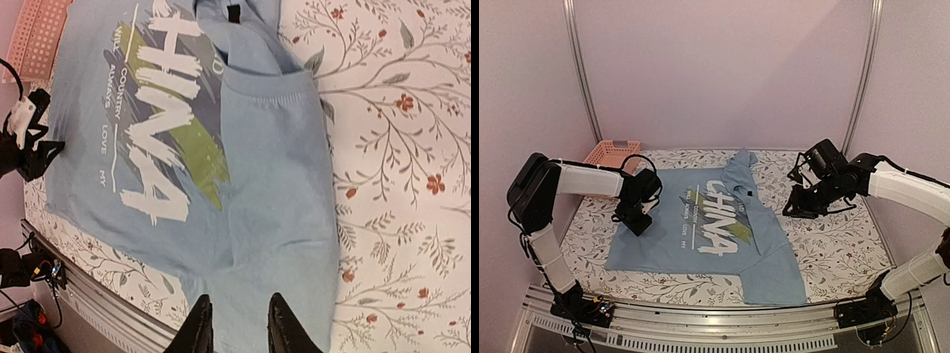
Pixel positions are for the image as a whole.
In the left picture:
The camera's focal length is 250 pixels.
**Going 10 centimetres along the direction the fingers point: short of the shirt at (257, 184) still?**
Yes.

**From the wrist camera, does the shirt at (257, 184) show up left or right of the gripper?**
Right.

